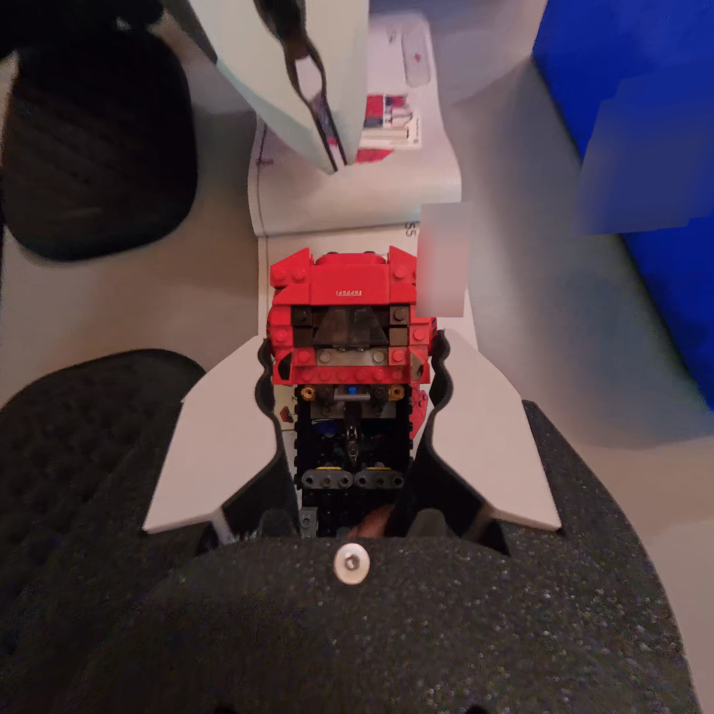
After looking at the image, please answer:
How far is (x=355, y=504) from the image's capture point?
5.37 inches

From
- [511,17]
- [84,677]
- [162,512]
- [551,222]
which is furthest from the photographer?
[511,17]

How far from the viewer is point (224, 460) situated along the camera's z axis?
7.1 cm

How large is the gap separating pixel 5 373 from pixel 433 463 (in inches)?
10.37

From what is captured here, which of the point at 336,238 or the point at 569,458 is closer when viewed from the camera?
the point at 569,458

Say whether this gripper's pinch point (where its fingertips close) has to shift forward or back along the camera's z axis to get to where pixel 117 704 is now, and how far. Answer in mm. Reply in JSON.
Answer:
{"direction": "back", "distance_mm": 107}

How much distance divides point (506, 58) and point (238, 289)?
0.841 ft

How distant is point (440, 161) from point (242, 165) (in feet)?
0.448

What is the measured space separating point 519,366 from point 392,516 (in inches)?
4.28

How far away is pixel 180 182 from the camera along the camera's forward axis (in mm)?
201

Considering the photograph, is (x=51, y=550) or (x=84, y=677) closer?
(x=84, y=677)

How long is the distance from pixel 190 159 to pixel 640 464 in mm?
329

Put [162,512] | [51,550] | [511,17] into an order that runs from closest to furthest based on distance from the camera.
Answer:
1. [162,512]
2. [51,550]
3. [511,17]

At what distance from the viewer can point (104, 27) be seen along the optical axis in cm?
22.6

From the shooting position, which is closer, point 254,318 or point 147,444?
point 147,444

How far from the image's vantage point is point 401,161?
186mm

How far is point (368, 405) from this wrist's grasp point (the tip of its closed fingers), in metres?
0.033

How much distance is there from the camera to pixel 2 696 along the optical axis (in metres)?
0.129

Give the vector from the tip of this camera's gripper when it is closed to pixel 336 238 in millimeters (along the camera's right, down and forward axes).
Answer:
(-12, -67, 50)

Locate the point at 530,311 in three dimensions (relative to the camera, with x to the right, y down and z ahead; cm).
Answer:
(10.1, -2.7, 17.5)

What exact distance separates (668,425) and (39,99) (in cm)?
44.7

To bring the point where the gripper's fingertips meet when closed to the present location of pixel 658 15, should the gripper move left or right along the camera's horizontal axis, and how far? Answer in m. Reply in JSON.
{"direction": "right", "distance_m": 0.135}

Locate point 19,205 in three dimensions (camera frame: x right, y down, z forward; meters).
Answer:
(-0.217, -0.098, 0.193)

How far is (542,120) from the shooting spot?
0.205 meters

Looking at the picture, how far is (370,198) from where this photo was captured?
18.3cm

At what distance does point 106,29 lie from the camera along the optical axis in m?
0.227

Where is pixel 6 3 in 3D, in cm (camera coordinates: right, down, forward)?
(-23.3, -23.4, 19.9)
